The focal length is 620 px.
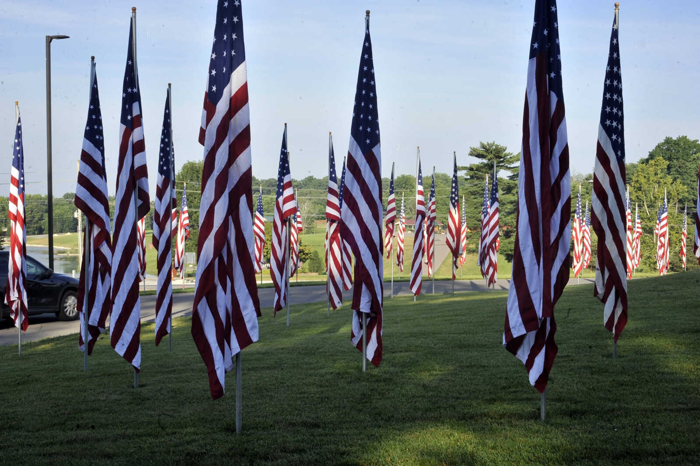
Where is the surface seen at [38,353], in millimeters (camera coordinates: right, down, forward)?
(-6297, 2445, 12586)

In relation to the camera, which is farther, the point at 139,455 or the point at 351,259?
the point at 351,259

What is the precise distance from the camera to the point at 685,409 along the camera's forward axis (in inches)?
264

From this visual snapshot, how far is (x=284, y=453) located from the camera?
18.6 ft

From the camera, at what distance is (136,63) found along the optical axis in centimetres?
909

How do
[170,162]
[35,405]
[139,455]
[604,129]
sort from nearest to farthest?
[139,455], [35,405], [604,129], [170,162]

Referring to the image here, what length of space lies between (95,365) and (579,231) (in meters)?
33.5

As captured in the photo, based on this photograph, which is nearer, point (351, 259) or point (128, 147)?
point (128, 147)

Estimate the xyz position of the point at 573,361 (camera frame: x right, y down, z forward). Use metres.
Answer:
(3.48, 2.00, 9.71)

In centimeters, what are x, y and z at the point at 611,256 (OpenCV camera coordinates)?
(390, 35, 929)

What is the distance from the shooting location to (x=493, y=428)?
633cm

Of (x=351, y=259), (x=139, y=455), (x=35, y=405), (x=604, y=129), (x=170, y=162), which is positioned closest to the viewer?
(x=139, y=455)

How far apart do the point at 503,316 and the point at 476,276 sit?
3933 cm

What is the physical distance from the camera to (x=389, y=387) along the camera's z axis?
27.7 ft

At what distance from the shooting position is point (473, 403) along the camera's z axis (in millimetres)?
7441

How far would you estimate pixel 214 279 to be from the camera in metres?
6.30

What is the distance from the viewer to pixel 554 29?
22.9 ft

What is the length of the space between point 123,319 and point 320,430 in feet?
11.9

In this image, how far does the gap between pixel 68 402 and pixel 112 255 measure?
2648 millimetres

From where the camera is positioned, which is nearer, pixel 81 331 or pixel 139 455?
pixel 139 455

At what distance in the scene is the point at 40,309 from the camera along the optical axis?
1817 centimetres

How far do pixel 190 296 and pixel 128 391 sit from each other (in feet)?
69.0

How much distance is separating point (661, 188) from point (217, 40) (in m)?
64.3
